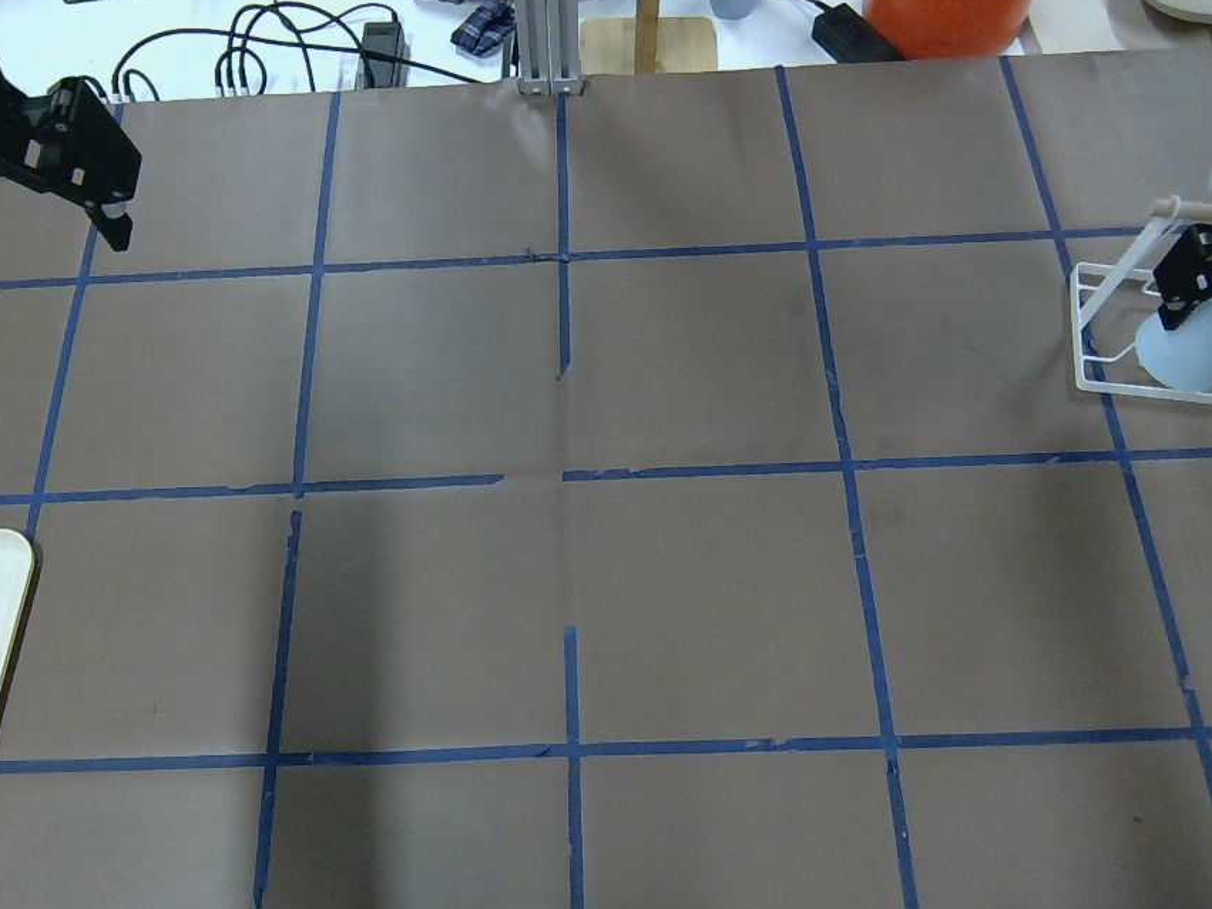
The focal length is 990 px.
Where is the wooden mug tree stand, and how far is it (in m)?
(651, 42), 1.143 m
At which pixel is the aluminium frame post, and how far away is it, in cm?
(547, 12), 97.3 cm
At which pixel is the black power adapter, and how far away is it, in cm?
(383, 61), 117.6 cm
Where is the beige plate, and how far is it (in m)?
(1188, 0), 1.143 m
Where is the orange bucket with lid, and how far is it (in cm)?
(926, 20), 110.0 cm
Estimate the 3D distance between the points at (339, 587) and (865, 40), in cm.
86.7
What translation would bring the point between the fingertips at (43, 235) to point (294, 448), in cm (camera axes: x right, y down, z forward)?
5.3, 10.4, 34.9
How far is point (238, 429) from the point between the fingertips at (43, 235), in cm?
37.2
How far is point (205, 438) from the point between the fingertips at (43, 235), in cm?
37.4
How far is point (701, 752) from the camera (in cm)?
77.8
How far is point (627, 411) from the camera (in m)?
0.905
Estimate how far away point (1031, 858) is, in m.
0.738
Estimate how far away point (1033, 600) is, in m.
0.815
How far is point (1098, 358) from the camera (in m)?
0.900
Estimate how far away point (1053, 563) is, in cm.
83.0
